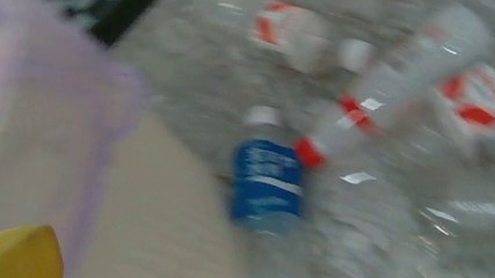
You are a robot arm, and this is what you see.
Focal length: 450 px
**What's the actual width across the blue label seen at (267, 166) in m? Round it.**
It's about 0.06 m across.

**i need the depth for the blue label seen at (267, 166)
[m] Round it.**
0.40 m from the camera.

